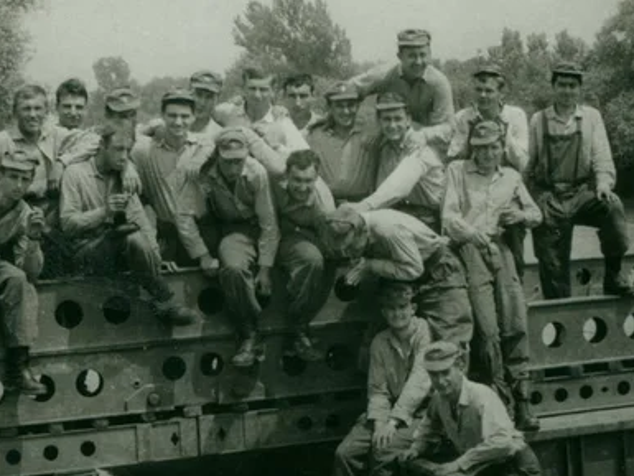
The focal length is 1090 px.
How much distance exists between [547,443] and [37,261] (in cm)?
399

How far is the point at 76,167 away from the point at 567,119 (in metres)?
4.12

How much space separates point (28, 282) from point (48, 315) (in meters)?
0.30

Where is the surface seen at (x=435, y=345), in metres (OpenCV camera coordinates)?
(0.77, 0.70, 7.11)

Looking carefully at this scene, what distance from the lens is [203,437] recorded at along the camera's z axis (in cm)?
784

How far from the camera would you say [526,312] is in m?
8.23

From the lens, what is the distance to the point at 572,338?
8867mm

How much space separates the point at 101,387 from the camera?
7.60 m

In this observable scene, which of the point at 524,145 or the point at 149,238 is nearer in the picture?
the point at 149,238

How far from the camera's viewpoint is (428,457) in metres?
7.47

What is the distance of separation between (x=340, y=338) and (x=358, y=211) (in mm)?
1127

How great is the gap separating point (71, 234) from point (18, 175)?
61 centimetres

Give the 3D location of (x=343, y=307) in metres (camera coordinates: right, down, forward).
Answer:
(0.20, 0.52, 8.15)

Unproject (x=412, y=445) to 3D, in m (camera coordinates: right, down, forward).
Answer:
(0.65, 1.42, 7.45)

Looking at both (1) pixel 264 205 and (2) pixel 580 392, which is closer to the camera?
(1) pixel 264 205

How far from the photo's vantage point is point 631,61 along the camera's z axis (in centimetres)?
2299

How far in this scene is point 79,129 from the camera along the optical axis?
8671 mm

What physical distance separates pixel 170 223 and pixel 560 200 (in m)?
3.31

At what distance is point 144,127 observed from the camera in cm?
884

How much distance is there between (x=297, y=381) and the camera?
806cm
